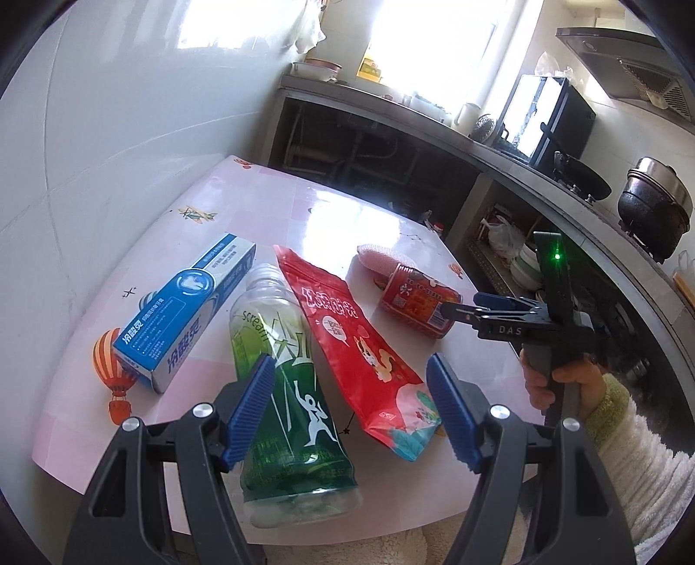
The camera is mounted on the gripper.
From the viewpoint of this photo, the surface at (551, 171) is 0.873 meters away.
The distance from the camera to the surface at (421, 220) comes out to 1.313 meters.
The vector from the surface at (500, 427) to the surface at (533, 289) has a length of 1.048 meters.
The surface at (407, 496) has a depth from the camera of 0.170 meters.
